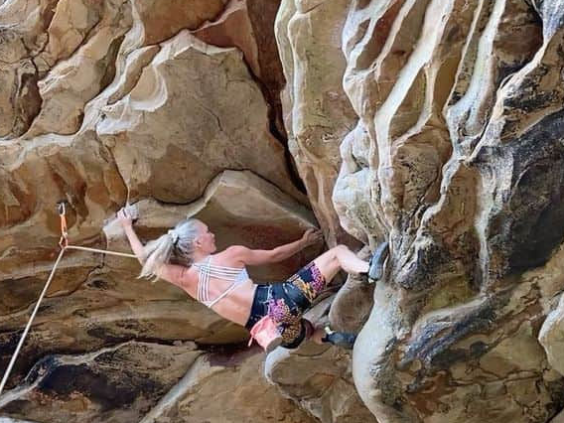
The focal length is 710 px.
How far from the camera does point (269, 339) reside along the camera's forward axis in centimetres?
494

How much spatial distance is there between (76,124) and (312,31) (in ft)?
7.73

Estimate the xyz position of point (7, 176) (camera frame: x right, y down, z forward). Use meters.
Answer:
(-2.29, -0.29, 5.92)

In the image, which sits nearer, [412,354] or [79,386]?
[412,354]

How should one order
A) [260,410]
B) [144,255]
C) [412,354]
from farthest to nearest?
[260,410] > [144,255] > [412,354]

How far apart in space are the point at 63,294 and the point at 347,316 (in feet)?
9.05

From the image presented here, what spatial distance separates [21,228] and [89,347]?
54.7 inches

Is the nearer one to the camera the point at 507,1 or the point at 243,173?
the point at 507,1

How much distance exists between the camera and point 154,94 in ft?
18.3

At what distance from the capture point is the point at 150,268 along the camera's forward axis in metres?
5.17

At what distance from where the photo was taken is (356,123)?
4773 millimetres

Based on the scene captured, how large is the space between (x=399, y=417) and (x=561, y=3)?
9.15 ft

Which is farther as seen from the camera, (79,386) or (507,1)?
(79,386)

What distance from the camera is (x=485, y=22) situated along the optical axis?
3.63m

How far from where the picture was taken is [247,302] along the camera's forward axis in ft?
16.4

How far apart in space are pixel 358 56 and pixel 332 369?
9.07 feet

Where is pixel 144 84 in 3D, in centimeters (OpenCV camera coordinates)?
(-108, -99, 557)

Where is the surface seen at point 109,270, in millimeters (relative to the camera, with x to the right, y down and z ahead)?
(-1550, 533, 6370)

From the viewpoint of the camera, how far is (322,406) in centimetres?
603

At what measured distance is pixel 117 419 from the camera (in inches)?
268

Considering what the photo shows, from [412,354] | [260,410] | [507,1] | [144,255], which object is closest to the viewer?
[507,1]

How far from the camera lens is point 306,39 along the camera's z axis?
4547 mm

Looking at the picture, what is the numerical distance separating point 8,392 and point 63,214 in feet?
6.95
